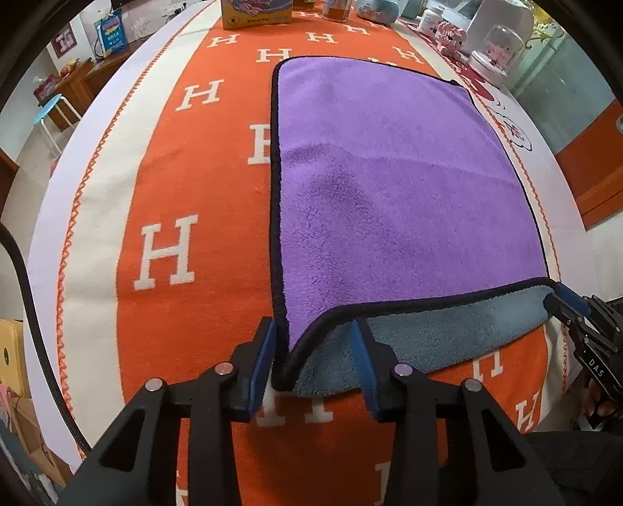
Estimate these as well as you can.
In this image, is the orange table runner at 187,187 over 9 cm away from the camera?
Yes.
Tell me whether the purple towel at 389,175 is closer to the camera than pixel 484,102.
Yes.
